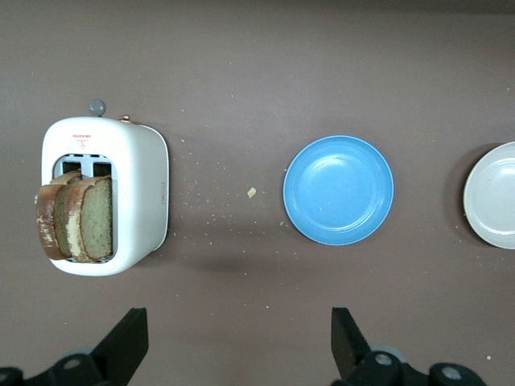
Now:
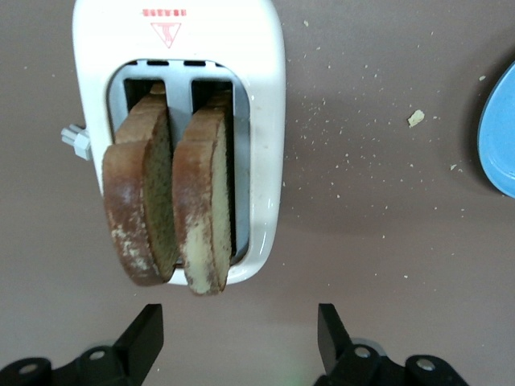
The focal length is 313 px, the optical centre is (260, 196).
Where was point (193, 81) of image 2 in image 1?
[94, 163]
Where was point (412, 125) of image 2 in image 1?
[250, 196]
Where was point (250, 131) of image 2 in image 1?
[117, 185]
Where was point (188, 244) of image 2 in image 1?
[69, 224]
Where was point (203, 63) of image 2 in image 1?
[98, 156]
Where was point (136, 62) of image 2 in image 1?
[68, 155]
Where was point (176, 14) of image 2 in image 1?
[86, 137]
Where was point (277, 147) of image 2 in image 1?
[132, 194]
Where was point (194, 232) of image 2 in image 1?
[72, 218]
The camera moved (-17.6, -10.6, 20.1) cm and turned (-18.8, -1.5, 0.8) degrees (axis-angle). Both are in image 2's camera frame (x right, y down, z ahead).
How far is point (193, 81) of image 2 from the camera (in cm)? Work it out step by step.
In image 1: (94, 163)
Lens distortion: small
Corrected for the turn = (94, 163) rotated by (18.8, 1.5, -0.8) degrees = (88, 55)
Disparity in x = 88 - 193 = -105 px
Pixels from centre = 88 - 260 = -172 px
Depth = (focal length * move right - pixels from centre * move ahead) / disparity = (313 * (-17.6) - (-172) * 20.1) / (-105) = (-5508.8 - (-3457.2)) / (-105) = -2051.6 / (-105) = 19.5 cm
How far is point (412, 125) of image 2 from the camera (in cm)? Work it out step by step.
In image 1: (250, 196)
Lens distortion: small
Corrected for the turn = (250, 196) rotated by (18.8, 1.5, -0.8) degrees = (257, 90)
Disparity in x = 257 - 412 = -155 px
Pixels from centre = 257 - 260 = -3 px
Depth = (focal length * move right - pixels from centre * move ahead) / disparity = (313 * (-17.6) - (-3) * 20.1) / (-155) = (-5508.8 - (-60.3)) / (-155) = -5448.5 / (-155) = 35.2 cm
